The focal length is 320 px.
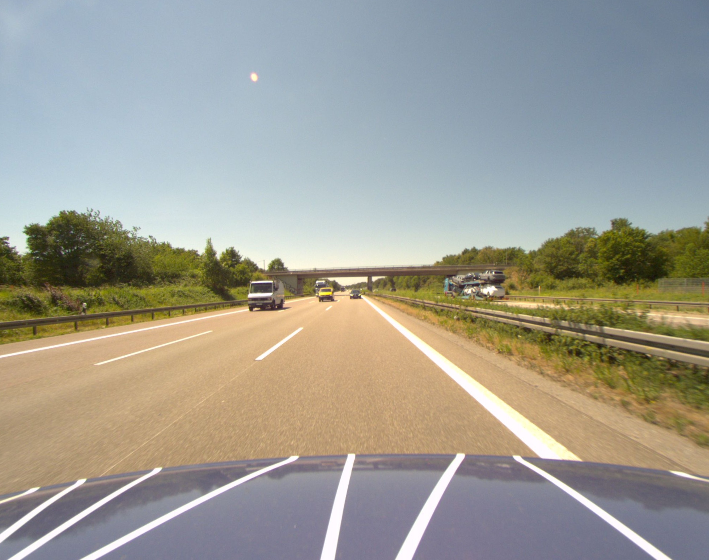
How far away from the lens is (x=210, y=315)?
2428cm

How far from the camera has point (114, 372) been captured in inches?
280

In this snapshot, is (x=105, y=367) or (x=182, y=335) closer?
(x=105, y=367)

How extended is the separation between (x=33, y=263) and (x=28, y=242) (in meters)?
3.36

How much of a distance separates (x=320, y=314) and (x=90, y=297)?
48.9ft

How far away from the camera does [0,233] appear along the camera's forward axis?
51.1 meters

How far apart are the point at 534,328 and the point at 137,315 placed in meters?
21.1

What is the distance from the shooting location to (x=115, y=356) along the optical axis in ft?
29.4

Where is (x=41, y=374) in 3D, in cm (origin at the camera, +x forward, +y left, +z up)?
(717, 710, -216)

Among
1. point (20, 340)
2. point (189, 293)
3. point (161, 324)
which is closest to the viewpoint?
point (20, 340)

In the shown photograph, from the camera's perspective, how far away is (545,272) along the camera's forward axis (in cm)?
6820

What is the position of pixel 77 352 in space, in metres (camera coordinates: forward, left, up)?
(9.84, 8.58, -2.27)

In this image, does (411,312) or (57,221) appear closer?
(411,312)

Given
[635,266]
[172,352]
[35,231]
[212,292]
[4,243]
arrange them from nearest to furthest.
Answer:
[172,352] → [212,292] → [35,231] → [4,243] → [635,266]

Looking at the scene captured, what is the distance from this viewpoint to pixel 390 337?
10717 millimetres

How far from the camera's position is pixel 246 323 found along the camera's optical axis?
17339 mm

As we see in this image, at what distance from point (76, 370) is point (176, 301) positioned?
24064mm

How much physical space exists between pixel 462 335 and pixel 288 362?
563 cm

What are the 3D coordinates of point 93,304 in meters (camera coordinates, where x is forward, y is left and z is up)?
(21.03, 17.16, -1.62)

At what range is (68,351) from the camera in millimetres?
10213

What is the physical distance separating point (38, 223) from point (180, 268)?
725 inches

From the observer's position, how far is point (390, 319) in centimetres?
1650

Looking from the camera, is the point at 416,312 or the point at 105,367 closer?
the point at 105,367
